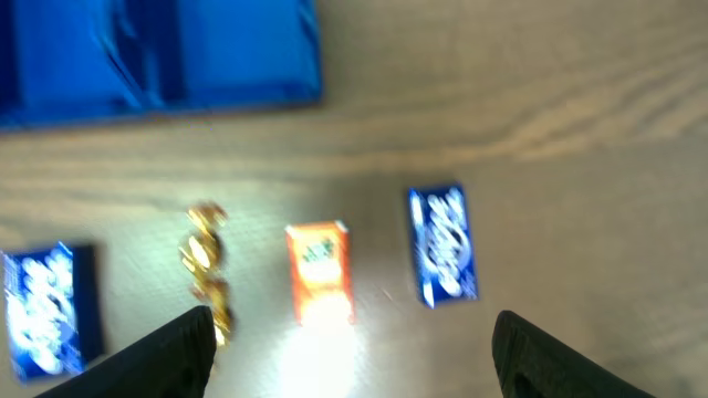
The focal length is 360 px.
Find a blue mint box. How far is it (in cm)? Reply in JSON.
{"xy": [444, 249], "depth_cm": 23.4}
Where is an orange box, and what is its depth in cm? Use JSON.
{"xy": [318, 243], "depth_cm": 23.5}
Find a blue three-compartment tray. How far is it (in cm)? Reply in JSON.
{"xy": [185, 42], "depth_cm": 24.4}
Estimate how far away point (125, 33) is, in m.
0.176
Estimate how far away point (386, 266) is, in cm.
25.4
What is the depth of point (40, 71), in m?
0.232
